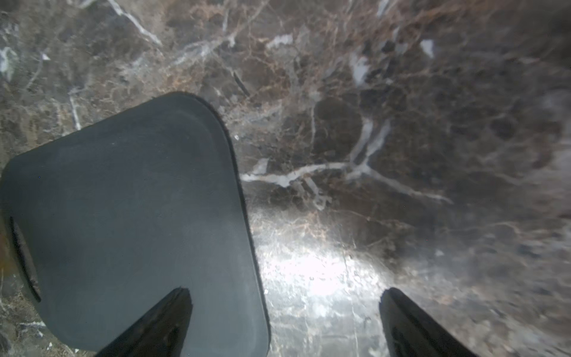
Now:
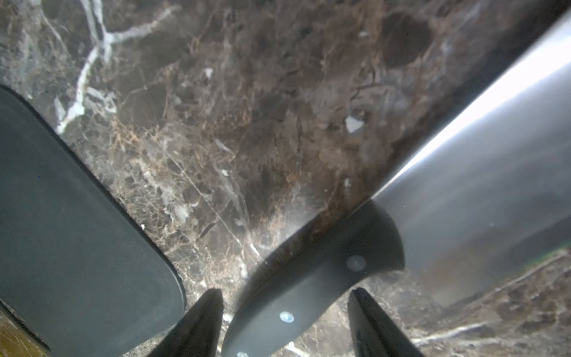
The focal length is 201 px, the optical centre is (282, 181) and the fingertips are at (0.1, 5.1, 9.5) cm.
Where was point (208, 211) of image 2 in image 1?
[348, 326]
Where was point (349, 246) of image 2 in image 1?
out of view
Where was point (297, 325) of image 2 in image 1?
out of view
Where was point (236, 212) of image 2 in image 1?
[376, 345]
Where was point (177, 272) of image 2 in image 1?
[271, 342]
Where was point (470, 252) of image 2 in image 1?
out of view
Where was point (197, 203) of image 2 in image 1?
[342, 315]
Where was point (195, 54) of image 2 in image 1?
[437, 236]
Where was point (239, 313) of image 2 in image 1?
out of view
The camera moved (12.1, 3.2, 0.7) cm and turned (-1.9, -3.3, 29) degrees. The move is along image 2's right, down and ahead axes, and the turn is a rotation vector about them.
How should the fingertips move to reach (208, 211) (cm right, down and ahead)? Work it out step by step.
In image 1: (348, 326)
Lens distortion: small
Corrected for the turn = (348, 326) rotated by (1.9, 3.3, -29) degrees = (421, 267)
Shift in x = 421 - 208 = 213 px
Pixels from centre = 421 - 282 = 139 px
Depth = (focal length * move right - pixels from centre * move ahead) / shift = (201 * 12.1 - 139 * 0.7) / 213 = (2432.1 - 97.3) / 213 = 2334.8 / 213 = 11.0 cm
Right of the camera ≈ -4.1 cm
Down from the camera ≈ 1.5 cm
From the fingertips = (right, down, depth) - fingertips = (-4.1, 1.5, 11.0) - (0.1, 5.1, 9.5) = (-4.2, -3.6, 1.5) cm
Between the fingers? no
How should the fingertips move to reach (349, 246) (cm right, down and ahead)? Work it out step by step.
In image 1: out of view, so can't triangulate
Depth by eye ≈ 9.1 cm
Right of the camera ≈ 3.0 cm
Down from the camera ≈ 2.7 cm
From the fingertips = (right, down, depth) - fingertips = (3.0, 2.7, 9.1) - (0.1, 5.1, 9.5) = (2.9, -2.4, -0.4) cm
Between the fingers? no
